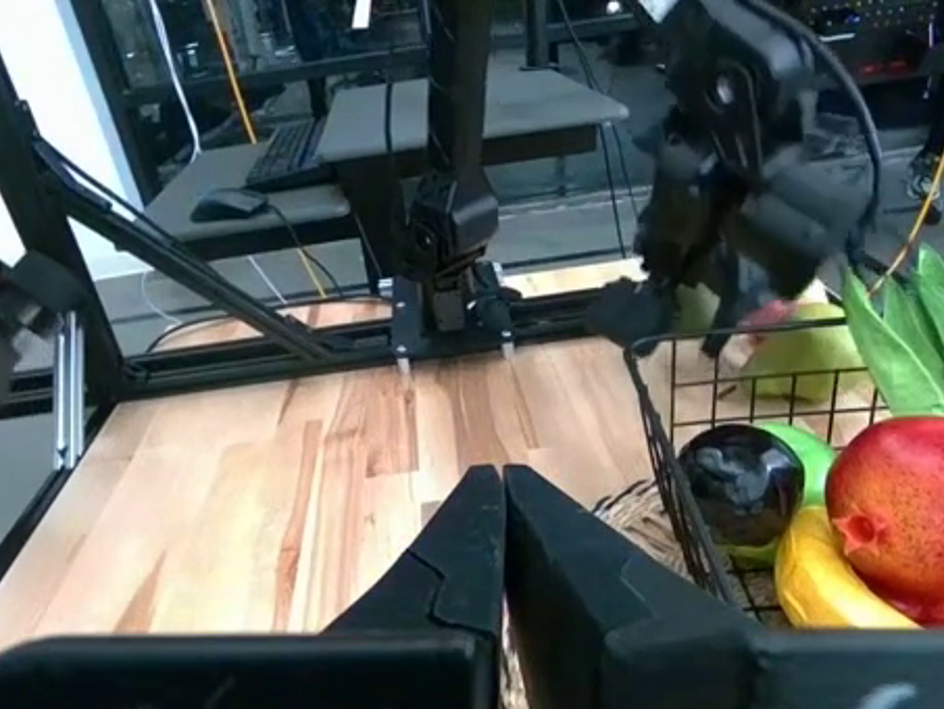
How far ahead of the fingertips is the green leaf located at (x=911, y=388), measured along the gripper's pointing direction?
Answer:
Looks like 24.2 cm.
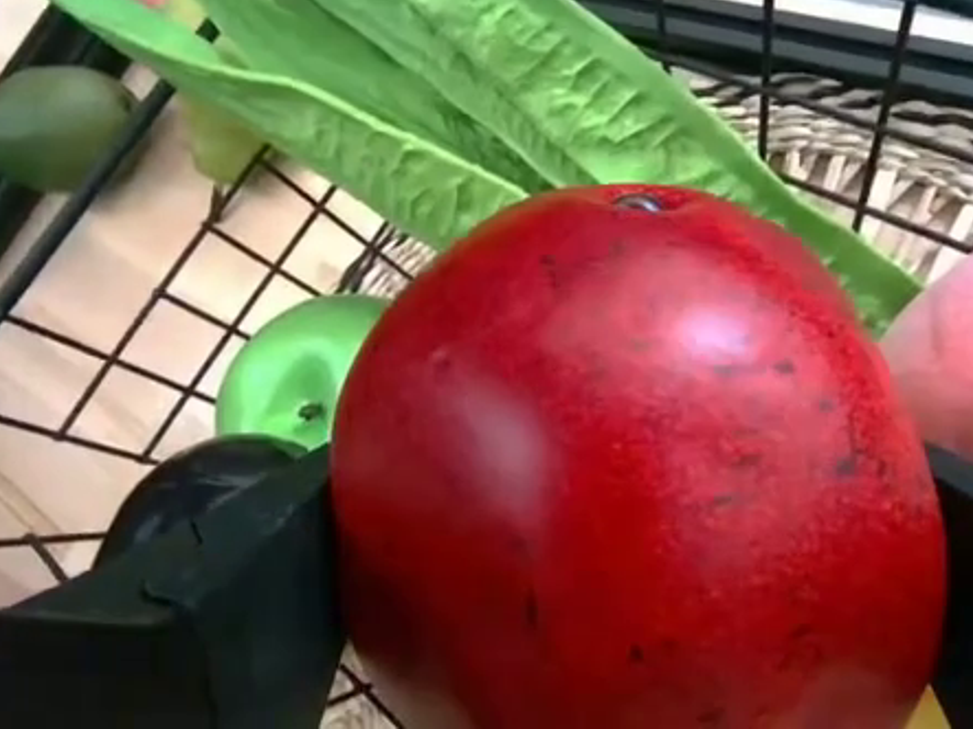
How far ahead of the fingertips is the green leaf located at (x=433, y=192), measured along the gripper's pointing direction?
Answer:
Looks like 8.2 cm.
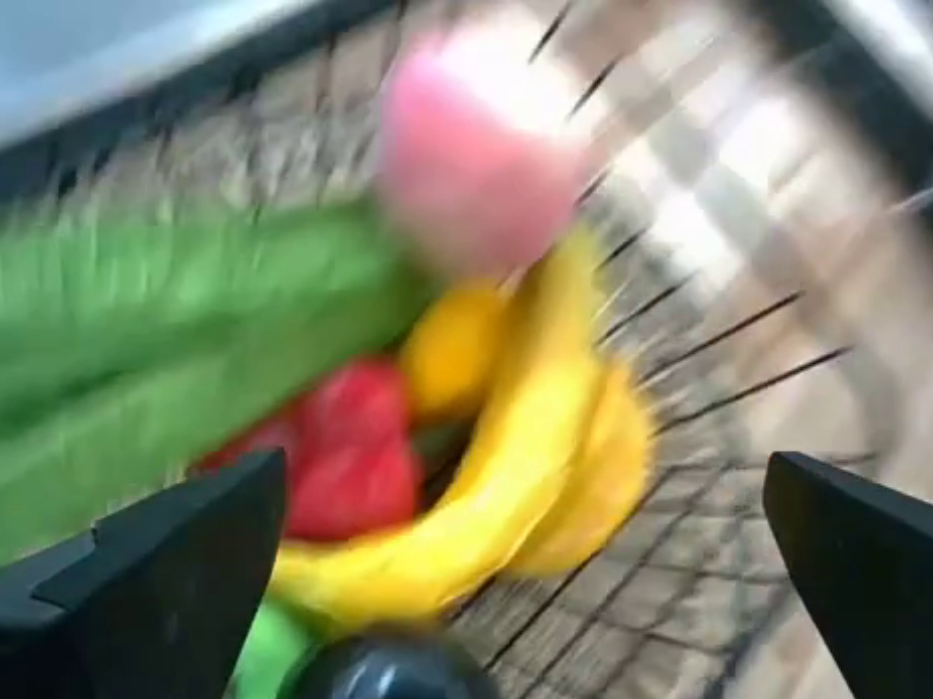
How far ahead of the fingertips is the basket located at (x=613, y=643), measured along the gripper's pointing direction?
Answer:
Looks like 14.0 cm.
